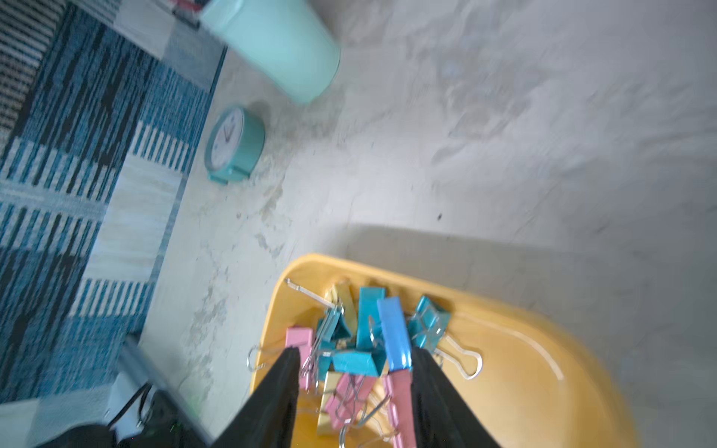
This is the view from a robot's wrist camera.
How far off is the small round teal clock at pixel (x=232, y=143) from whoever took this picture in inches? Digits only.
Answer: 16.4
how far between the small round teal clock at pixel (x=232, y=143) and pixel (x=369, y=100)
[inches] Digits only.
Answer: 9.5
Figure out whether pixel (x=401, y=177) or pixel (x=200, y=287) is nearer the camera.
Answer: pixel (x=401, y=177)
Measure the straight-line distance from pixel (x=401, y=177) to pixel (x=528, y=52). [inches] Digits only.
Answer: 6.0
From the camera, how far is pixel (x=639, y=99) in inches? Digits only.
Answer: 7.0
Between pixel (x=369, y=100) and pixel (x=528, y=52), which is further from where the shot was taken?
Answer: pixel (x=369, y=100)
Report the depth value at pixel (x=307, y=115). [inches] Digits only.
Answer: 15.2
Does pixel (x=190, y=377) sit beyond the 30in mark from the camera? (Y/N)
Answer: N
